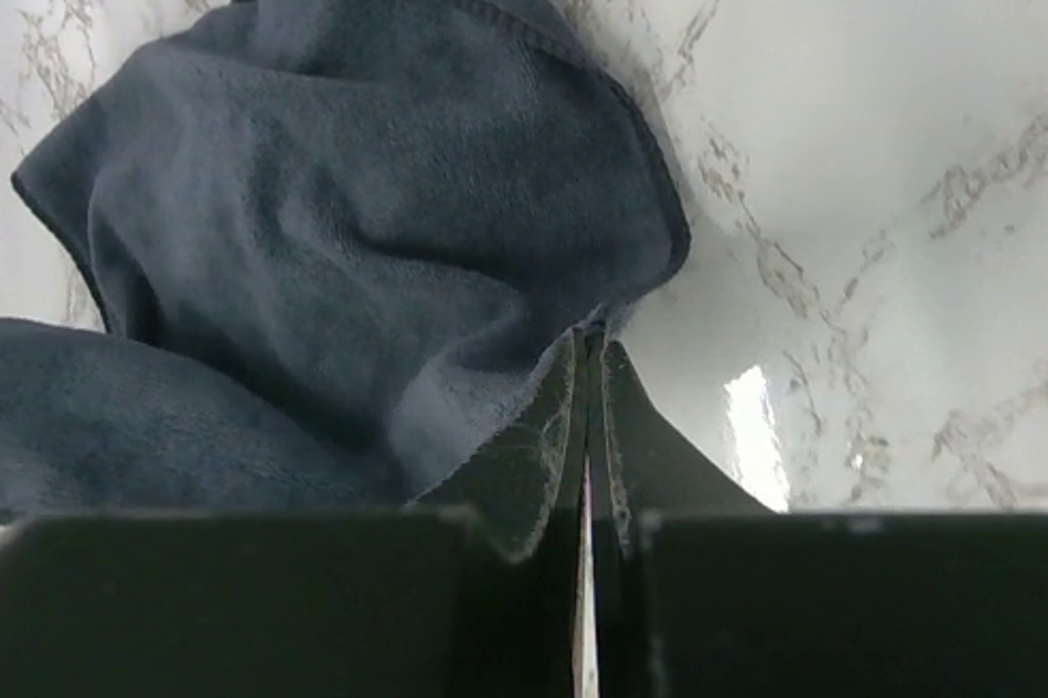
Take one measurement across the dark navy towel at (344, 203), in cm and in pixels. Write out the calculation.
Actual size: about 22.3 cm
Opposite edges: (12, 518), (552, 8)
Apparent size = sqrt((552 - 12)^2 + (518 - 8)^2) = 743 px
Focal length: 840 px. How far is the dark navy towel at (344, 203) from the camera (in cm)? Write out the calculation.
Distance from the camera = focal length * actual size / apparent size = 840 * 22.3 / 743 = 25.2 cm
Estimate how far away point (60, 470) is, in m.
0.247
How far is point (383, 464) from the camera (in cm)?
26.0
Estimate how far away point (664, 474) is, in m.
0.087
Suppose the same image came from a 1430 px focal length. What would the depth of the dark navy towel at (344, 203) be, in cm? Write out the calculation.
Distance from the camera = focal length * actual size / apparent size = 1430 * 22.3 / 743 = 42.9 cm
